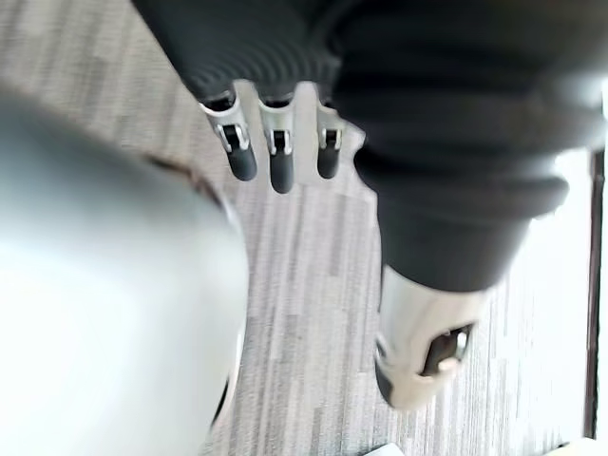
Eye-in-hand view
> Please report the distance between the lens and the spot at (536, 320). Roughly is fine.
123 centimeters
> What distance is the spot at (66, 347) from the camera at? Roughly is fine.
10 centimeters
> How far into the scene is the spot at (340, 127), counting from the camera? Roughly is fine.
14 centimeters
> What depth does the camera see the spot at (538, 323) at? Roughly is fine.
123 centimeters
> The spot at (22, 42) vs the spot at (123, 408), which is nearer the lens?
the spot at (123, 408)
